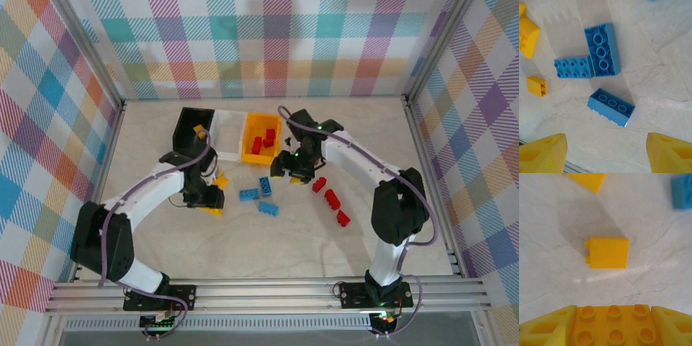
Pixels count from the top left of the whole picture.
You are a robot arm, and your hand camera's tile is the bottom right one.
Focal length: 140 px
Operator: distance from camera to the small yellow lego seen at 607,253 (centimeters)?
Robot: 14.1 cm
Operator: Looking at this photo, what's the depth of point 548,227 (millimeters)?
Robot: 142 mm
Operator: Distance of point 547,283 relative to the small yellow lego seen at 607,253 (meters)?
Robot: 0.078 m
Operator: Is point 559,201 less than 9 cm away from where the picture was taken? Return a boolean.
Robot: false
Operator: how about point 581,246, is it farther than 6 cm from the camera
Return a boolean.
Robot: true
